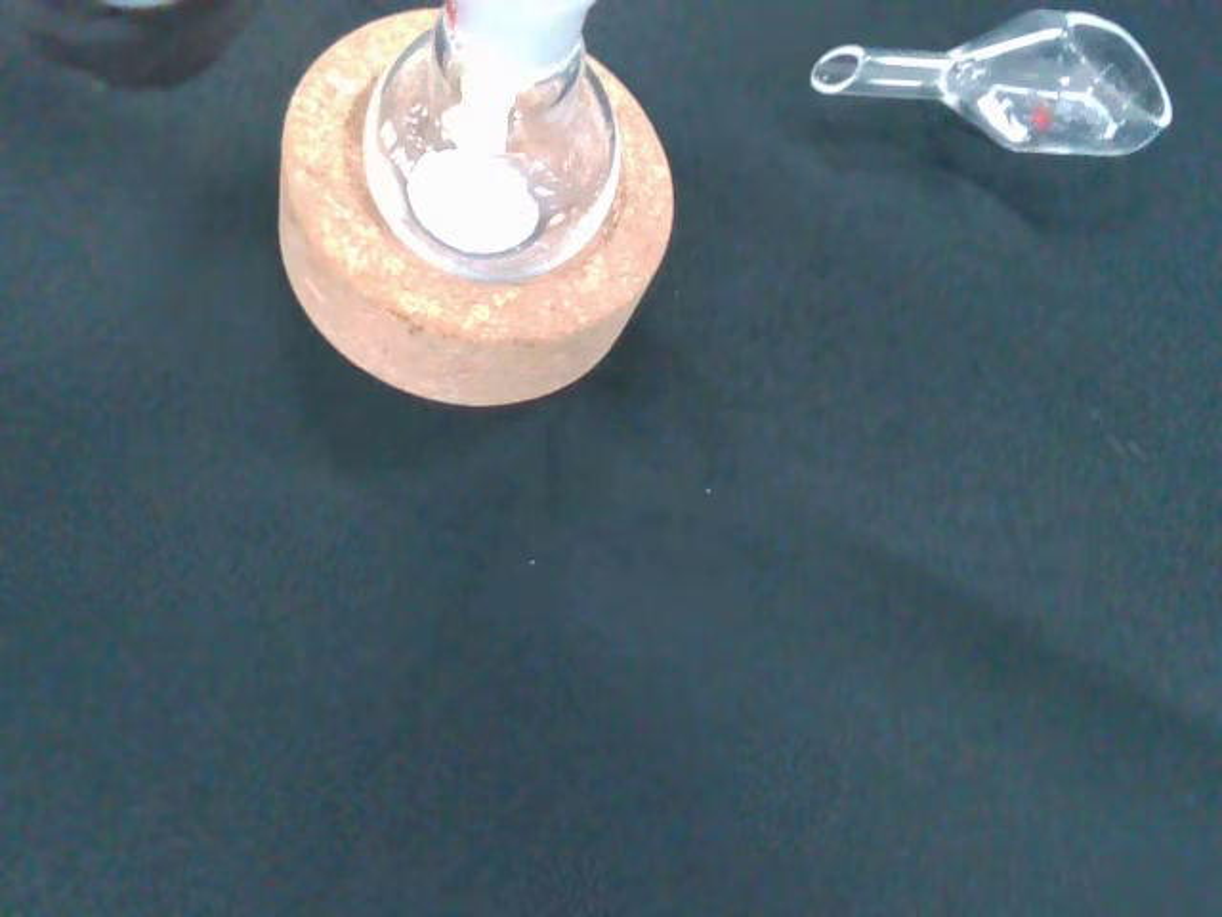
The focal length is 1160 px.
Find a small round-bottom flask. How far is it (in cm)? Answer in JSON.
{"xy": [489, 123], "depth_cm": 21.0}
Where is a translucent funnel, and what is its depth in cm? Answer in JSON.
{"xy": [1066, 85], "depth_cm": 30.7}
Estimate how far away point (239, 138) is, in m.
0.250
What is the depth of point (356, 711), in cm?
21.3
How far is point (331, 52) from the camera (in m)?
0.230
